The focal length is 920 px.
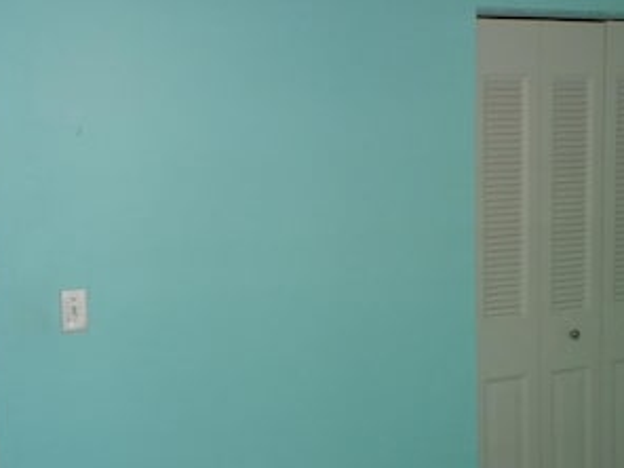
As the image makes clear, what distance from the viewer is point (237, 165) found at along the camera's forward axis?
2.71 meters

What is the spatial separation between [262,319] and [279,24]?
88 cm

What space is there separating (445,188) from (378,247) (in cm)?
32

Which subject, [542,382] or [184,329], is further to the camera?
[542,382]

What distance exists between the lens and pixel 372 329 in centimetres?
297

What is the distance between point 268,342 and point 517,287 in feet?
3.26

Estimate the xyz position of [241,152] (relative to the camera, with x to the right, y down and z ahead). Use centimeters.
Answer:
(-21, -24, 271)

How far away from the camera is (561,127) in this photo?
3.35 m

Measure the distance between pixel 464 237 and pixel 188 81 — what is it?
3.57ft

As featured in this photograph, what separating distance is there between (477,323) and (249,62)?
1.20 metres

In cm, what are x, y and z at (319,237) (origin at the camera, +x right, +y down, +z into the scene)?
(2, 1, 286)

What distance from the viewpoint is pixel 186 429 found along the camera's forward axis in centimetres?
266

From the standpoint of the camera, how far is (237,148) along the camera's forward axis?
2704mm

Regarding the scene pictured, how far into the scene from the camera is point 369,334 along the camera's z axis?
2966 mm

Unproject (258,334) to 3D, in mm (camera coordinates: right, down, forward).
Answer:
(-163, 302, 2765)

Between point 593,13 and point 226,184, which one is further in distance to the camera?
point 593,13

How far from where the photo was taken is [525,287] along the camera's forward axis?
10.9 feet

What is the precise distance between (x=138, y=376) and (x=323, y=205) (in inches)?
30.5

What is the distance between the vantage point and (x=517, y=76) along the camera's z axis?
3244 millimetres

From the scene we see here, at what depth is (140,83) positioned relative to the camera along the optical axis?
2559mm
